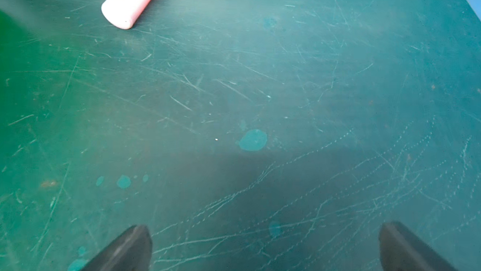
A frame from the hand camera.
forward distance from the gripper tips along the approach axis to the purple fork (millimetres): 162
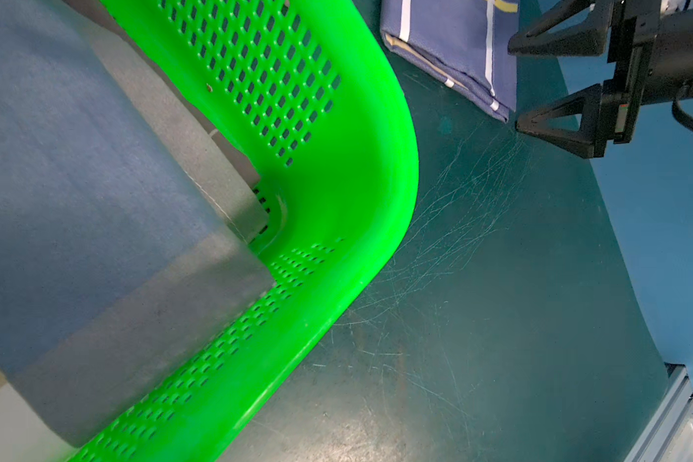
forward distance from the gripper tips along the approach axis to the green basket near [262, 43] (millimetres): 128
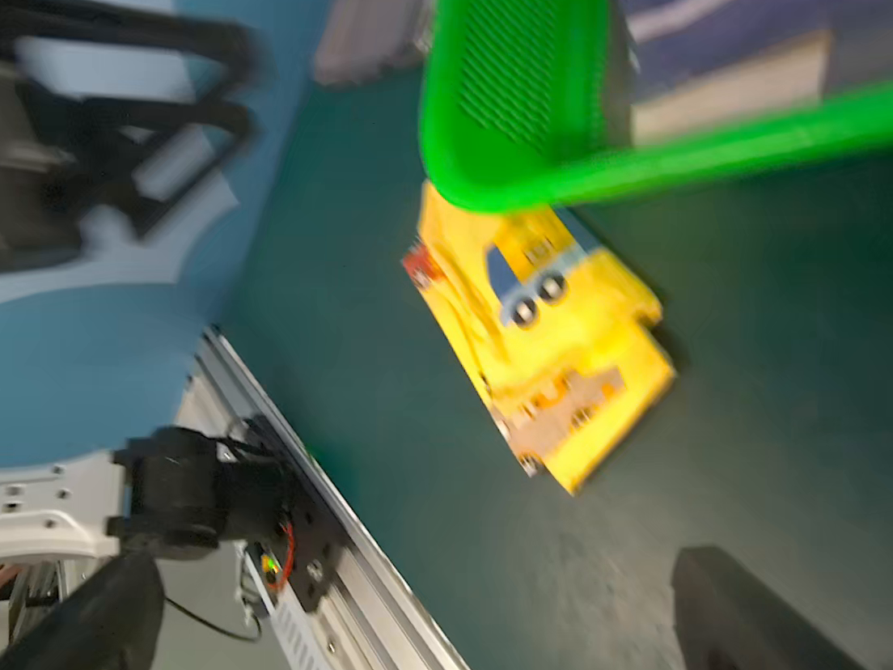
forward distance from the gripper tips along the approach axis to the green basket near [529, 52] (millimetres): 336
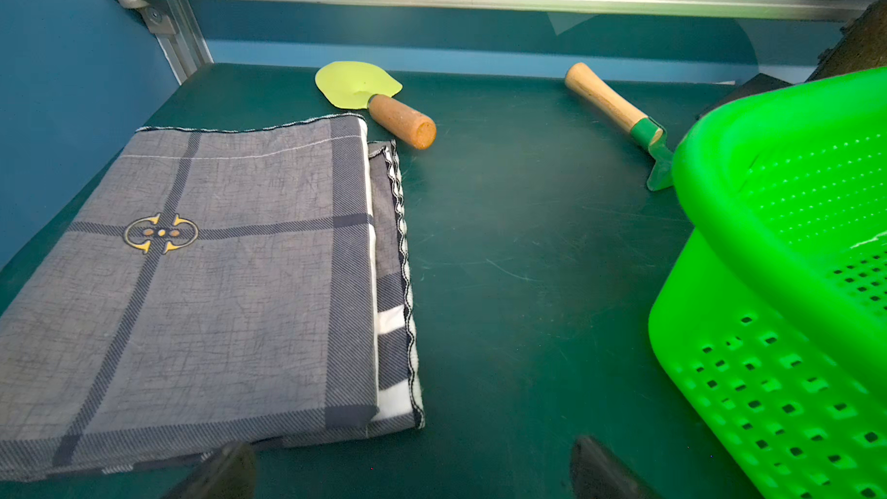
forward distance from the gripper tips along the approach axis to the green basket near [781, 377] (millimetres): 12
